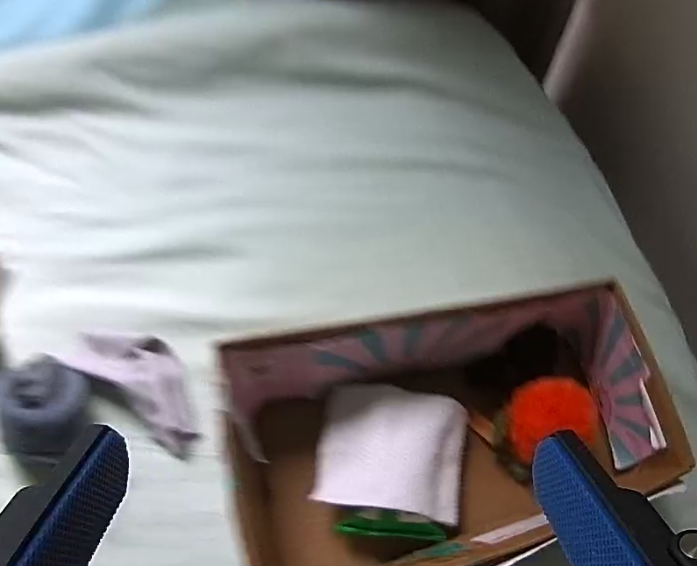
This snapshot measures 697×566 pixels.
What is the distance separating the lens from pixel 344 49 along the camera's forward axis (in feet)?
2.038

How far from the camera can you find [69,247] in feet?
1.546

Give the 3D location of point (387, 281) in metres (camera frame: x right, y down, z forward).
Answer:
(0.035, -0.001, 0.495)

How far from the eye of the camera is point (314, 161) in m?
0.555

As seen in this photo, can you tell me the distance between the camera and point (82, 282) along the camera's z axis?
454mm

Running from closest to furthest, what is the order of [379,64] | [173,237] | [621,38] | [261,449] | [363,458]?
[363,458], [261,449], [173,237], [379,64], [621,38]

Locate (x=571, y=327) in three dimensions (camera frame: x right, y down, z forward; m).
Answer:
(0.190, 0.037, 0.434)

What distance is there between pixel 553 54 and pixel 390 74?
1.294 ft

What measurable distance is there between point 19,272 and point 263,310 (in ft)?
0.799

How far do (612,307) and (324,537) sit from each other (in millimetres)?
287

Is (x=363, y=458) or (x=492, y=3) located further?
(x=492, y=3)

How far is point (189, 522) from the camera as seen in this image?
0.368 m

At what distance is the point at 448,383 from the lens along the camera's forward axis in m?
0.440

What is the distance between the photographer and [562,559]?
37.5 centimetres

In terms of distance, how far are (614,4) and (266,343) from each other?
29.66 inches

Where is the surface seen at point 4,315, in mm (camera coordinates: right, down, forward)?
(-316, 30, 425)

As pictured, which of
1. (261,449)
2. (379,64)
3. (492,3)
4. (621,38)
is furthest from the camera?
(492,3)

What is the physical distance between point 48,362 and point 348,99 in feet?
1.421

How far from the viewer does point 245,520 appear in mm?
290

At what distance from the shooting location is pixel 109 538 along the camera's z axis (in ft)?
1.147

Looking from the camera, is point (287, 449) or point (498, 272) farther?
point (498, 272)

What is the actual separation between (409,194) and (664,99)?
0.441 meters

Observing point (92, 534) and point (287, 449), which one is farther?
point (287, 449)
